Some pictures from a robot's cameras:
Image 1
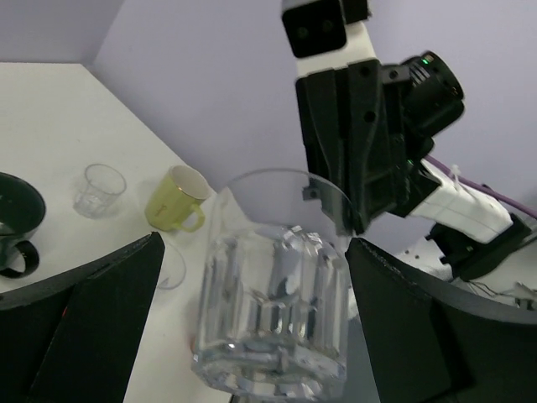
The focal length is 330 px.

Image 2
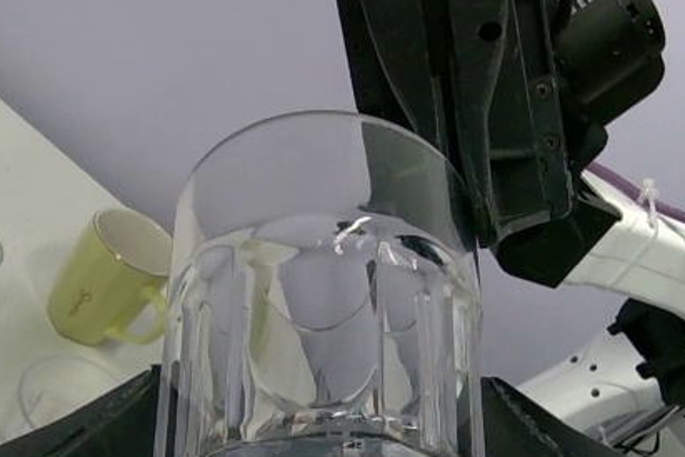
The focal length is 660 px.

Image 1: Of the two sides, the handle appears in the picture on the left.
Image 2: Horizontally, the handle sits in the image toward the left.
